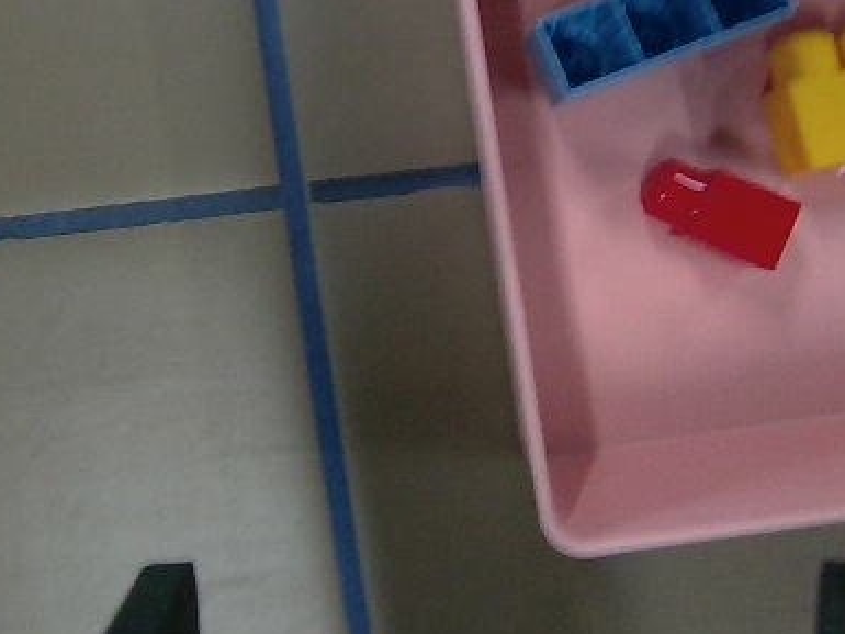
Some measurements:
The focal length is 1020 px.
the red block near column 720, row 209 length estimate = 6 centimetres
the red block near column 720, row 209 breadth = 3 centimetres
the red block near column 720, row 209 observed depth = 41 centimetres
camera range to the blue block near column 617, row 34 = 40 centimetres
